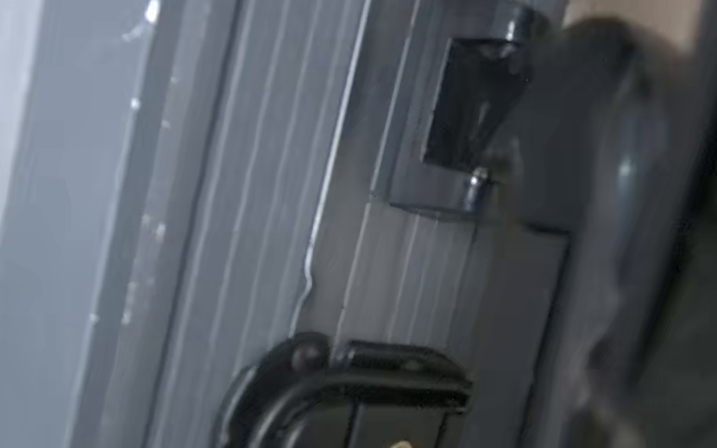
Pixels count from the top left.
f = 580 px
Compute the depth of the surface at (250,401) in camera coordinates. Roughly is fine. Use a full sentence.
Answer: From the lens, the surface at (250,401) is about 9cm away.
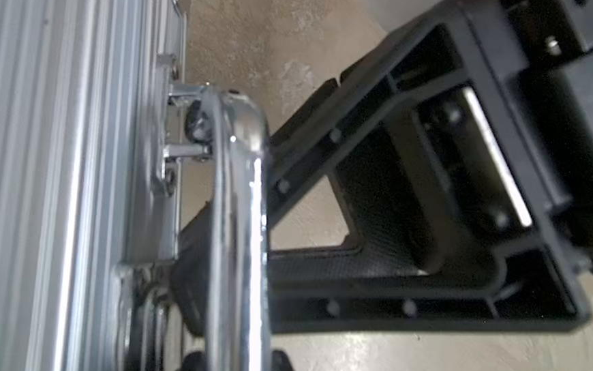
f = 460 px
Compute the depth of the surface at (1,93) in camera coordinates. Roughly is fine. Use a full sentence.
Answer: From the lens, the surface at (1,93) is about 9cm away.
